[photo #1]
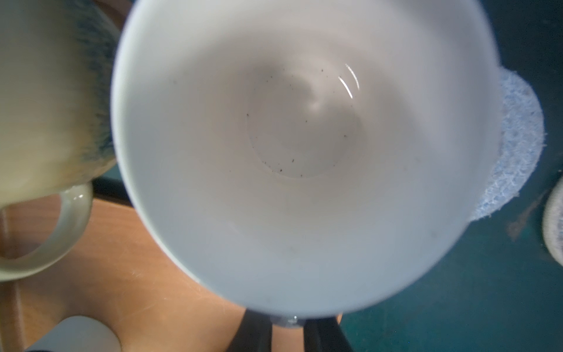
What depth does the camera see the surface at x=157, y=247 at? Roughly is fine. 7 inches
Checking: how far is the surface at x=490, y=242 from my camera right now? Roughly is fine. 6 inches
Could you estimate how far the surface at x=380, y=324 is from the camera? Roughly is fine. 7 inches
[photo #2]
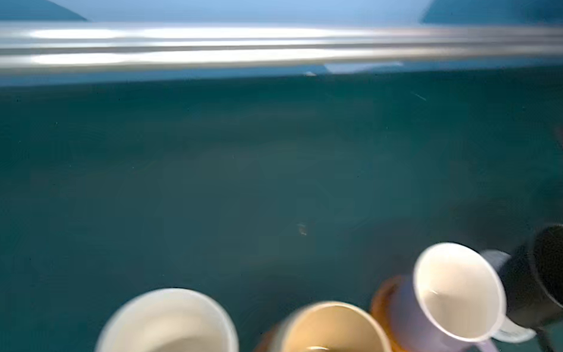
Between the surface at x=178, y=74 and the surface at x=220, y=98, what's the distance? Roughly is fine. 2 inches
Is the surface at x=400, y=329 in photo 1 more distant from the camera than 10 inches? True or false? False
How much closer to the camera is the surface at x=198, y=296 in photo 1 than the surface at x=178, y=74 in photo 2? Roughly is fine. 13 inches
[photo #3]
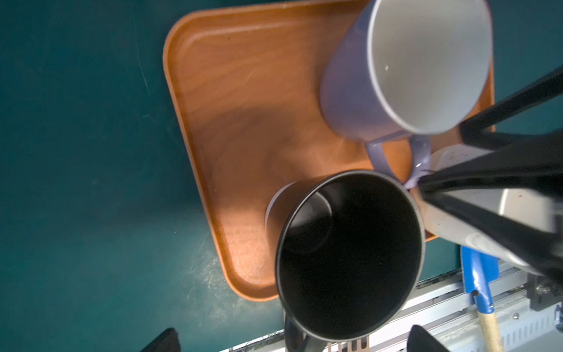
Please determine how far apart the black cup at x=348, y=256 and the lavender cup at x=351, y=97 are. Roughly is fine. 4 inches
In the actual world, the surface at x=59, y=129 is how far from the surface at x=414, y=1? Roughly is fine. 10 inches
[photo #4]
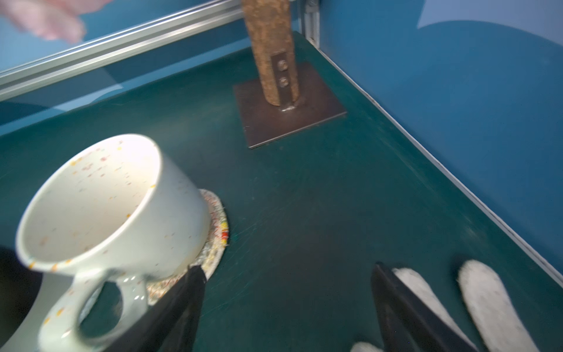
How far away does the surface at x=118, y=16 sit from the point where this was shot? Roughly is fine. 12 inches
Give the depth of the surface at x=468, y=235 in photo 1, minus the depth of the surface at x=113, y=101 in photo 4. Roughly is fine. -9 inches
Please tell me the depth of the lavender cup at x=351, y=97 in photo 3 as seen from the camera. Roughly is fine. 6 inches
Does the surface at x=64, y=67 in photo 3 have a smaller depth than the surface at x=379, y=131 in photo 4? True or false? True
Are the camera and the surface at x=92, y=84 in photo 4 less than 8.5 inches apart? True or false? False
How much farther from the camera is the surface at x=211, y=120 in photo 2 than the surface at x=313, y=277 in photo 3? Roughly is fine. 13 inches
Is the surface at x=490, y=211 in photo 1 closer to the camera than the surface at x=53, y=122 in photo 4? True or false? True
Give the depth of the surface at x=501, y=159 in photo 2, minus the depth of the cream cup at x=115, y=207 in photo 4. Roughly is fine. 13 inches
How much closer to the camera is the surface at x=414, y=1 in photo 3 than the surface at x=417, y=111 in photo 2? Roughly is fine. 15 inches
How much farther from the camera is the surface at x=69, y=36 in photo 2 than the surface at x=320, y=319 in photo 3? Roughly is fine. 12 inches
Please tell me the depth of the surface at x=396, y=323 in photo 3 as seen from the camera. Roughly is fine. 10 inches
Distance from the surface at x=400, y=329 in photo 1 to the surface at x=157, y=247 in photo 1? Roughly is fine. 9 inches
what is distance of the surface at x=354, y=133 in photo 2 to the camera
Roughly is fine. 20 inches
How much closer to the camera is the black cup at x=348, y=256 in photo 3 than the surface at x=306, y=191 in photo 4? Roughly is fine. 2 inches
